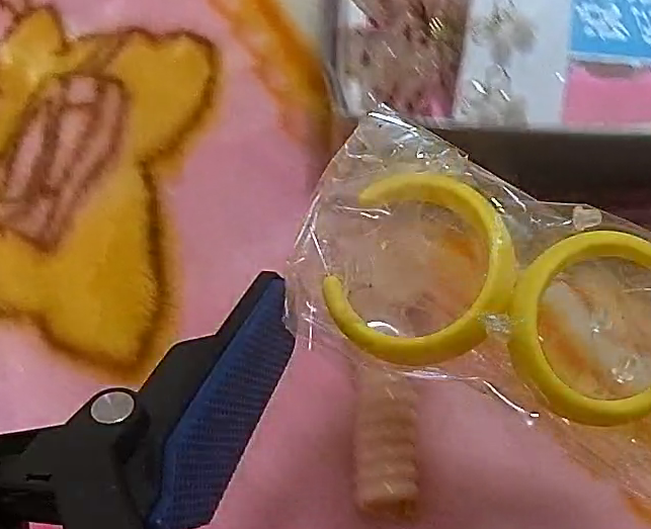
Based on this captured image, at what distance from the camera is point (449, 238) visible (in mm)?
112

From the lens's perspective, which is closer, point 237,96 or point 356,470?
point 356,470

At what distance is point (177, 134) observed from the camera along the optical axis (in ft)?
0.778

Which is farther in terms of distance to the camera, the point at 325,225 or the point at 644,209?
the point at 644,209

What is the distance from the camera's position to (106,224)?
20.9cm

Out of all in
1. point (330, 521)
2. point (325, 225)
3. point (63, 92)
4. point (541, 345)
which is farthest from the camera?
point (63, 92)

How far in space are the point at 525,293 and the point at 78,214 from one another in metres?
0.164

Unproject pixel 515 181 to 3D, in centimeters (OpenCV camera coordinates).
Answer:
(6.7, -2.9, 21.1)

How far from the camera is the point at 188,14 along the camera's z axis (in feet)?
0.888

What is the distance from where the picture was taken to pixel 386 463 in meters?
0.165

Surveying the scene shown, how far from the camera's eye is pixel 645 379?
0.331 feet

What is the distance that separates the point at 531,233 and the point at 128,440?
0.079m

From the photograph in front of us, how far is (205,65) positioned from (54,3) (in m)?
0.100

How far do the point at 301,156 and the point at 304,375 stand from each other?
0.287 feet

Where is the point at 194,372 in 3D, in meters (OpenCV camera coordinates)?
(-0.021, 0.017, 0.095)

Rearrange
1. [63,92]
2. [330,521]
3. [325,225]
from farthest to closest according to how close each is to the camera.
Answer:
[63,92] → [330,521] → [325,225]

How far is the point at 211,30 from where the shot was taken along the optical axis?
26.6 centimetres

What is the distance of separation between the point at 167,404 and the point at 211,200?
0.463ft

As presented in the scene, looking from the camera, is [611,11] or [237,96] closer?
[237,96]

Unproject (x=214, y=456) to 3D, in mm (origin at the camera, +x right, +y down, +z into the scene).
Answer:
(-18, 29, 91)

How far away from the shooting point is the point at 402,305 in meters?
0.110

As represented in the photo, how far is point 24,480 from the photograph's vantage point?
0.078m

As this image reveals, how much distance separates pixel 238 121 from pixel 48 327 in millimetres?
111
